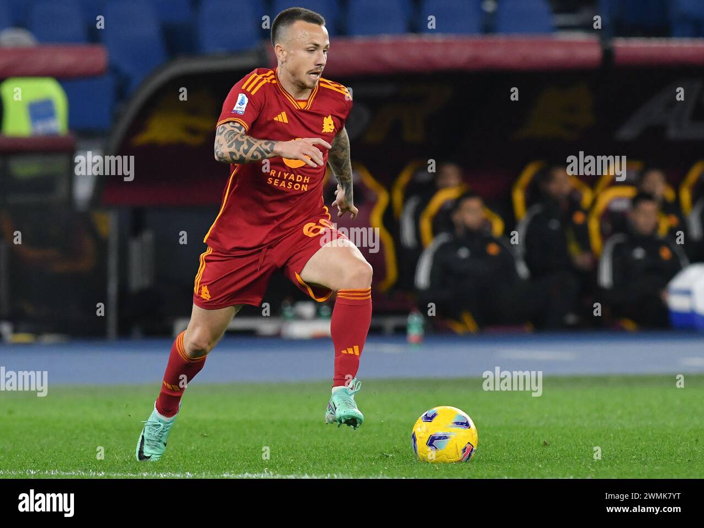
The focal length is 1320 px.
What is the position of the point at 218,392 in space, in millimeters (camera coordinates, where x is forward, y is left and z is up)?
(11396, 1147, -1111)

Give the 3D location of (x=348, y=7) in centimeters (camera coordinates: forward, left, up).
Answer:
(1919, 5, 372)

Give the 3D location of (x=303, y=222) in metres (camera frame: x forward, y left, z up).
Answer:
(7.06, 0.26, 0.22)

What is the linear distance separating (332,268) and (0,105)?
11404 mm

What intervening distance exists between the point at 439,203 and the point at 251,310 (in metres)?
2.86

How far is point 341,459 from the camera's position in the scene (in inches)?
274

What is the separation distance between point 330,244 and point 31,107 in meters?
11.1

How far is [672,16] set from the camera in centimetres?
1942

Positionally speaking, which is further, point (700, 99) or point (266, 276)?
point (700, 99)

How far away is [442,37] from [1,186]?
18.3 ft

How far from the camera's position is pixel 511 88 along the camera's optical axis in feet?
55.7

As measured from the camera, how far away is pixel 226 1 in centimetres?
1893

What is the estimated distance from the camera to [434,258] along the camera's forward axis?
16.6 metres

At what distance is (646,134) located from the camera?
1845 cm

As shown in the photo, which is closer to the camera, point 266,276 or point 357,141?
point 266,276

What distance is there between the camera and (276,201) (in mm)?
7011

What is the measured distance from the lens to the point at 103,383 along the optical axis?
1210cm

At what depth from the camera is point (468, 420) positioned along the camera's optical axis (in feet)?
22.5

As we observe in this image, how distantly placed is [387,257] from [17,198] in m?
4.92

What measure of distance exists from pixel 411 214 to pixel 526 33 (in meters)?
3.36
